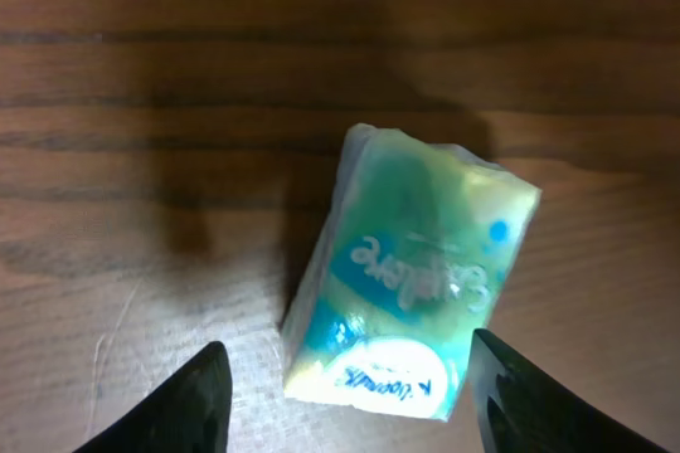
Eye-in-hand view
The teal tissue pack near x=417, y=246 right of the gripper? yep
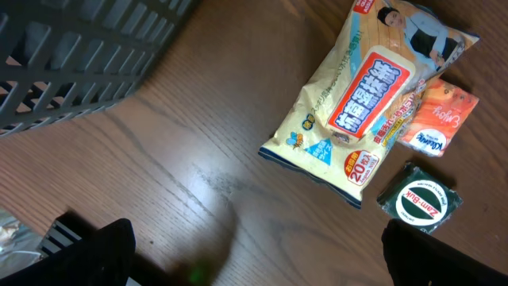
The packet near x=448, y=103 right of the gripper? yep
